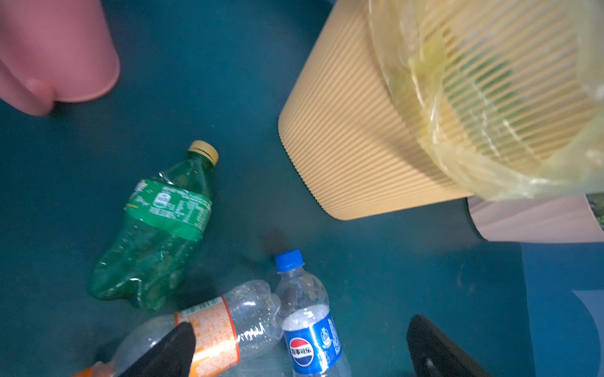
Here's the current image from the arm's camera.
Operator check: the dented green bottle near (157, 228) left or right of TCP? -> left
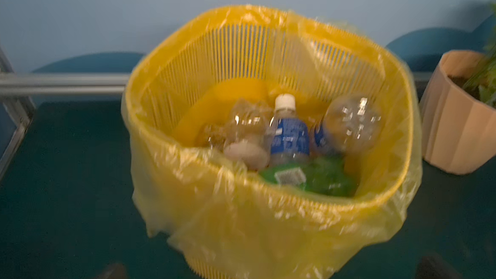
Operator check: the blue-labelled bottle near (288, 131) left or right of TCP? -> right
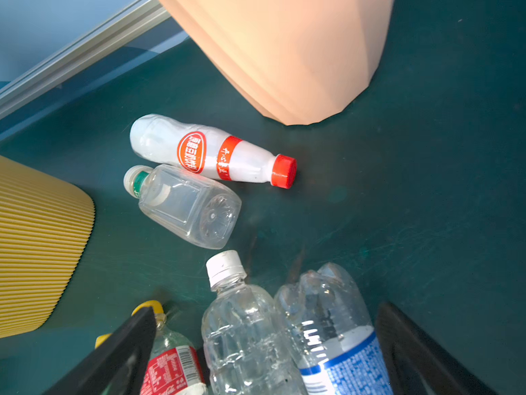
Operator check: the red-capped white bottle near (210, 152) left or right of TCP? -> left
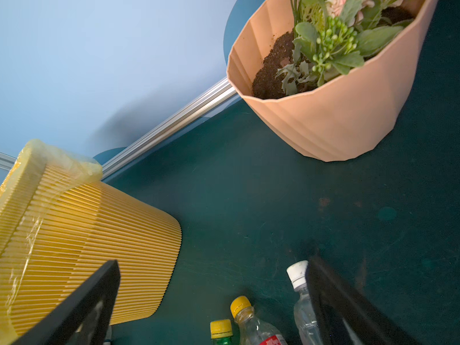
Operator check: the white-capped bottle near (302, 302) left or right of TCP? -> right
